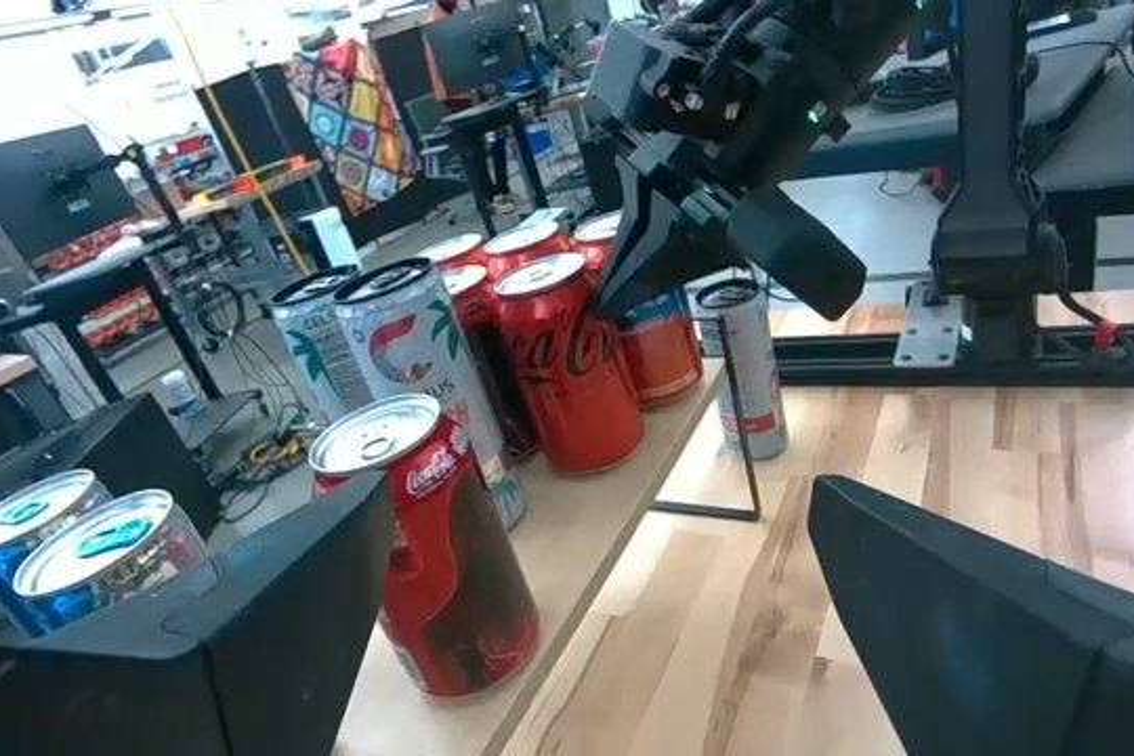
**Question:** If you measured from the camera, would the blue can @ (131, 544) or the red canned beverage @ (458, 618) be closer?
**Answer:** blue can

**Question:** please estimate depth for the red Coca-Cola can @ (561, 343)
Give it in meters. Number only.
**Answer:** 0.37

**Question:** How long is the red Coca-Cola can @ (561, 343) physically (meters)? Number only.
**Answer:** 0.13

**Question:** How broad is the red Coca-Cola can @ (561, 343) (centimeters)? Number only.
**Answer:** 6

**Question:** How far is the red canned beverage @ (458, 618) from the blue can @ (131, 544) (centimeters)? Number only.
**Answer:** 12

